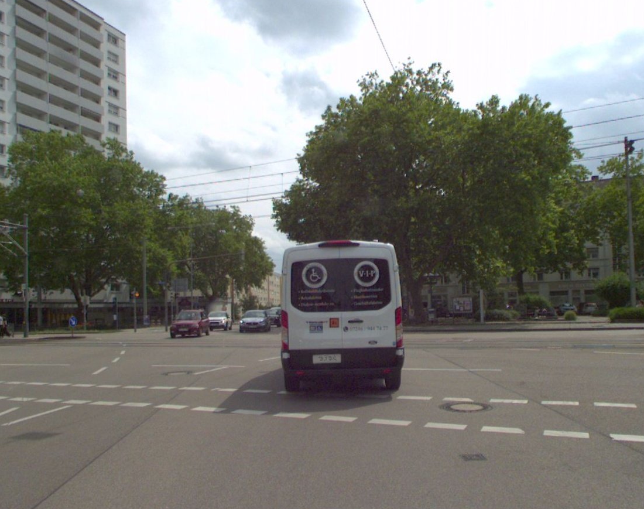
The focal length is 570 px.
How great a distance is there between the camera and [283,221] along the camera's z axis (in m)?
44.4

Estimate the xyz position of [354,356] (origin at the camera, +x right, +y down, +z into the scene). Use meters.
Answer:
(0.48, 1.55, 8.57)

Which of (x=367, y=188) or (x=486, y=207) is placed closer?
(x=486, y=207)

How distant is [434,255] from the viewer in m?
52.3

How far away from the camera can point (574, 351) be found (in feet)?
49.2

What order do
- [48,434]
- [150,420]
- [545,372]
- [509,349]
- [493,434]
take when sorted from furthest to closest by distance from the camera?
[509,349] → [545,372] → [150,420] → [48,434] → [493,434]

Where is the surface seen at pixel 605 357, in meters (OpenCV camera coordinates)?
(6.62, 2.41, 13.34)

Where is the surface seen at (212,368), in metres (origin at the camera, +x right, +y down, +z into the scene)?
(-2.72, 2.78, 13.74)

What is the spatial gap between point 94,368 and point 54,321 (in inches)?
2650

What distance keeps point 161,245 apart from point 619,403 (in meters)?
63.0

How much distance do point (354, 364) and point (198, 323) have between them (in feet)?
74.6

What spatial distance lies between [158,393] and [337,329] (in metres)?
3.72

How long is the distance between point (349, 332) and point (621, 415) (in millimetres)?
3759

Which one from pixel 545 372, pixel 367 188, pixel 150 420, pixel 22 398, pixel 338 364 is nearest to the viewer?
pixel 150 420

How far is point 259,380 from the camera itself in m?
11.3

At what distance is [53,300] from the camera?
75392 mm

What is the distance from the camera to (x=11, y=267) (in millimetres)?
53888

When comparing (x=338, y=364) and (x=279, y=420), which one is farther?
(x=338, y=364)

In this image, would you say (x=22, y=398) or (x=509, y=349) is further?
(x=509, y=349)

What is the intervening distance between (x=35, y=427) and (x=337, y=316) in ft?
14.7

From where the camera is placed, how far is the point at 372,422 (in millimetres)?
6972

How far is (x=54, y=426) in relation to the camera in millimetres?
7443

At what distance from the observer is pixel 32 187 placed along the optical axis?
53381mm
